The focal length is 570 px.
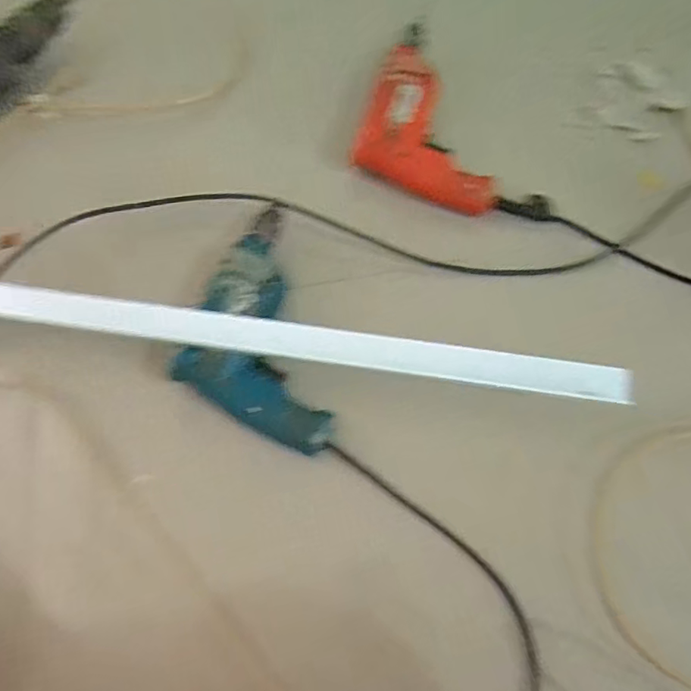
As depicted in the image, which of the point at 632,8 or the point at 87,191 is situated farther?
the point at 632,8

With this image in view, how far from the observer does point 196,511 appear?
0.531 meters

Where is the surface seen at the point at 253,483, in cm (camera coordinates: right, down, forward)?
(-8.6, 12.9, 53.2)

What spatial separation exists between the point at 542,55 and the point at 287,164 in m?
0.388

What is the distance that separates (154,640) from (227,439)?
0.184 meters

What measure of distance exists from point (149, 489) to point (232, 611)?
13.4 centimetres

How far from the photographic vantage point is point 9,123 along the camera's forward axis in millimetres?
680

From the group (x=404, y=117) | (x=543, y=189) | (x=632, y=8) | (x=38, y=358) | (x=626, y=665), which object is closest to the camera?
(x=626, y=665)

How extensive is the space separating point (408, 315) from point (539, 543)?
10.48 inches

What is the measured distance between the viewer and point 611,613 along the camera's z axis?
49.7 cm

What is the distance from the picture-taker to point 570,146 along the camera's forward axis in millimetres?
757

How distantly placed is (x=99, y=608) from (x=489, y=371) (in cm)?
40.5

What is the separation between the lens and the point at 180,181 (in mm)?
663

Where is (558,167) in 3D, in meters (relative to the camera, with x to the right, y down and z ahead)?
(0.290, -0.243, 0.774)

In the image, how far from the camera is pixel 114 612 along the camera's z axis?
0.507 meters

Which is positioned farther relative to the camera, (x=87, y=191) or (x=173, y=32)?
(x=173, y=32)

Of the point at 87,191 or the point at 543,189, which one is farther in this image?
the point at 543,189

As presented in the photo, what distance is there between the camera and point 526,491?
1.805 feet

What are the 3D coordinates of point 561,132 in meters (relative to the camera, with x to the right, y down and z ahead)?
(0.290, -0.286, 0.764)

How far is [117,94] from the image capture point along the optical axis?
71.1 cm

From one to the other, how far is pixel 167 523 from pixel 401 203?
0.427 m

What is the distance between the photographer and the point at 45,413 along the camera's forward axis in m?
0.550

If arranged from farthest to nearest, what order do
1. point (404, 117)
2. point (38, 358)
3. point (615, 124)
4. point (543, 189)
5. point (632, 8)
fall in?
point (632, 8) → point (543, 189) → point (615, 124) → point (404, 117) → point (38, 358)
